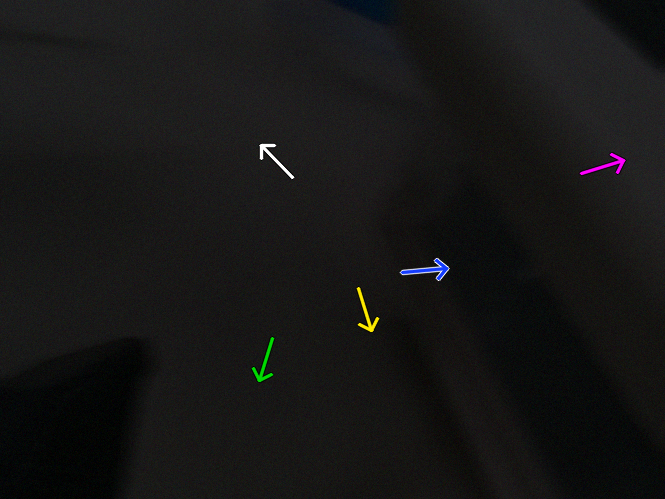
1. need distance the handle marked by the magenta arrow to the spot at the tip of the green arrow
about 19.1 cm
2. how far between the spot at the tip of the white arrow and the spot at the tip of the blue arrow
about 16.1 cm
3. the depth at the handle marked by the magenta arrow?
about 9.2 cm
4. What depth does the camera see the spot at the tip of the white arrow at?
about 39.3 cm
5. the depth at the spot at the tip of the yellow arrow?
about 31.2 cm
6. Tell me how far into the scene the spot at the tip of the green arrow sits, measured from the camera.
about 26.4 cm
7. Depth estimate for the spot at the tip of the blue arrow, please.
about 26.3 cm
